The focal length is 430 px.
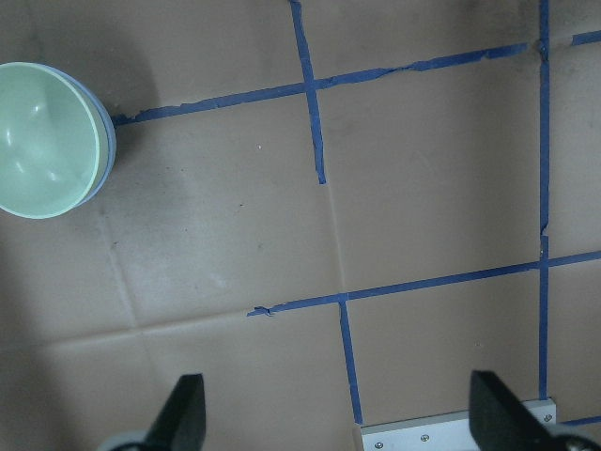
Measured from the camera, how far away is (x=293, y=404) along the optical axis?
0.55 m

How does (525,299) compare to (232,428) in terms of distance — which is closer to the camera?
(525,299)

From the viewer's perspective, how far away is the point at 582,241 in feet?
1.62

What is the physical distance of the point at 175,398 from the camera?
0.13 meters

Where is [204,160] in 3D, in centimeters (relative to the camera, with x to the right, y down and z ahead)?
(-10.7, -6.5, 45.5)

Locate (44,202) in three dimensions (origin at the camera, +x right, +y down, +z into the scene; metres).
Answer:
(-0.255, -0.019, 0.421)

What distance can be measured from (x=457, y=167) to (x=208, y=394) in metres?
0.40

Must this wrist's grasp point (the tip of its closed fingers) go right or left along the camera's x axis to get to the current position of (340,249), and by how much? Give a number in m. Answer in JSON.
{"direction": "right", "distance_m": 0.028}

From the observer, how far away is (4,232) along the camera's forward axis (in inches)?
18.66

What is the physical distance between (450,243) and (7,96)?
1.543 feet

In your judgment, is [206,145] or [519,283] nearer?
[206,145]

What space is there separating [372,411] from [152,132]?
42.8 cm

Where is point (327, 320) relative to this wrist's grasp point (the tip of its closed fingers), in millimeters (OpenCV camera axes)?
(14, 57, 356)

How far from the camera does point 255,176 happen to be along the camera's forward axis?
0.46 meters

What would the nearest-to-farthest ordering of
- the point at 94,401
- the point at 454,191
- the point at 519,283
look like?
the point at 454,191, the point at 519,283, the point at 94,401

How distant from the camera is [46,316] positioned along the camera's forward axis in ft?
1.65

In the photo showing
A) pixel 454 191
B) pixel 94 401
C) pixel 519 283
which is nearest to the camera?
pixel 454 191

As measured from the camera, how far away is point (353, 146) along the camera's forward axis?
0.45 metres

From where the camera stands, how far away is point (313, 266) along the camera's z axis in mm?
494

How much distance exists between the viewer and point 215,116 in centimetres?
44.2

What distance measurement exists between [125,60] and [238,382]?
387mm

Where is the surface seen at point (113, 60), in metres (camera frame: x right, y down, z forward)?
(-0.189, -0.159, 0.425)

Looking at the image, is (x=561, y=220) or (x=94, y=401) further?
(x=94, y=401)

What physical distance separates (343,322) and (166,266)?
215mm

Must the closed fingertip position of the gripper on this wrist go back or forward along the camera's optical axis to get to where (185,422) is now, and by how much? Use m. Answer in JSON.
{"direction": "back", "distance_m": 0.039}

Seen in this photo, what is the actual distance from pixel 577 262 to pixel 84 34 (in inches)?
22.92

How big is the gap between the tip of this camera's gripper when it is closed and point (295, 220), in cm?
32.5
